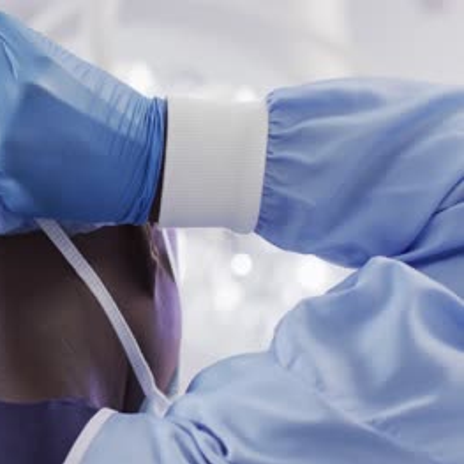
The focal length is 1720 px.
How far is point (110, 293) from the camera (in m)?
1.073
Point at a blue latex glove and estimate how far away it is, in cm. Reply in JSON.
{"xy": [43, 126], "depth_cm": 97.9}
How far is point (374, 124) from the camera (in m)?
0.979
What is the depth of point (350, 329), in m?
0.937
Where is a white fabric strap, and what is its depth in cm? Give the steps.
Location: (110, 313)
Opposite edges: (46, 219), (166, 408)
Span in pixels = √((166 - 46)² + (408 - 219)²) = 224 px
Actual span ≈ 13.8 cm
Depth = focal length · actual span / span in pixels = 1720 · 13.8 / 224 = 106.0 cm
